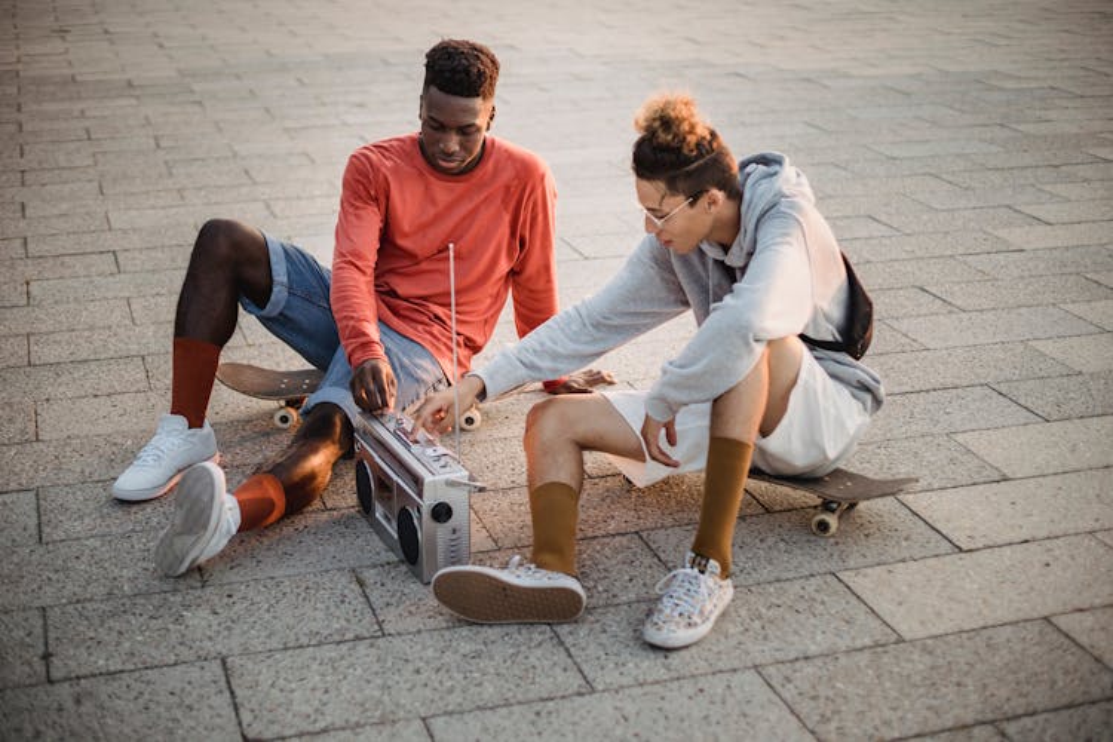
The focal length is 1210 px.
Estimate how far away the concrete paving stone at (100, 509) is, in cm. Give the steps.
Opposite edges: (39, 510), (172, 497)
Real size ~ 35.4 cm
Apparent size = sqrt((172 - 39)**2 + (510 - 497)**2) = 134 px
Depth = focal length * real size / apparent size = 1210 * 35.4 / 134 = 319.7 cm
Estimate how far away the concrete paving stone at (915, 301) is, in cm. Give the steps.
Opposite edges: (876, 314), (955, 307)
Real size ~ 31.3 cm
Apparent size = sqrt((955 - 876)**2 + (314 - 307)**2) = 79 px
Depth = focal length * real size / apparent size = 1210 * 31.3 / 79 = 479.4 cm
